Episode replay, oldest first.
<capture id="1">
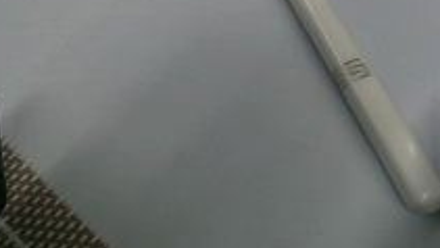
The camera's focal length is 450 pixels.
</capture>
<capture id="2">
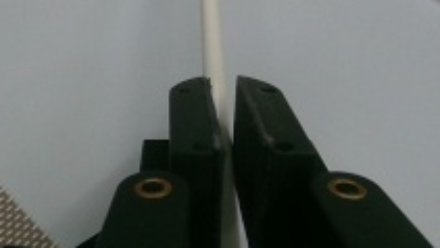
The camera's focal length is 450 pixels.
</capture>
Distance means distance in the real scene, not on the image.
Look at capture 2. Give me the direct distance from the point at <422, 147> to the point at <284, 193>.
About 10.5 cm
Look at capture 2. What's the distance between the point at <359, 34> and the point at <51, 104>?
About 12.4 cm
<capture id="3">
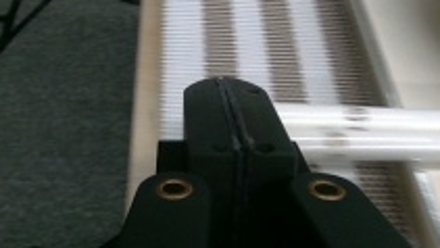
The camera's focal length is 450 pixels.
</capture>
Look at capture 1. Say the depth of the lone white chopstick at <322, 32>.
About 11.6 cm
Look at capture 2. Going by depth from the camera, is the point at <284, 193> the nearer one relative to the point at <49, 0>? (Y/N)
Y
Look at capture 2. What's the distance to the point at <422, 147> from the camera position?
About 16.5 cm
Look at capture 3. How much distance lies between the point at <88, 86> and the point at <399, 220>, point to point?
About 91.9 cm
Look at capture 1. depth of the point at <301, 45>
About 11.5 cm
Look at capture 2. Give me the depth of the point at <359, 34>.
About 18.8 cm
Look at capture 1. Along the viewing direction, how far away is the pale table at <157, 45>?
About 11.4 cm
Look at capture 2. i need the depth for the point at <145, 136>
About 15.0 cm
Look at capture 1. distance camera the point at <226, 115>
About 10.9 cm
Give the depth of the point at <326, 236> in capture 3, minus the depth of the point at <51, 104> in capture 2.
-8.6 cm
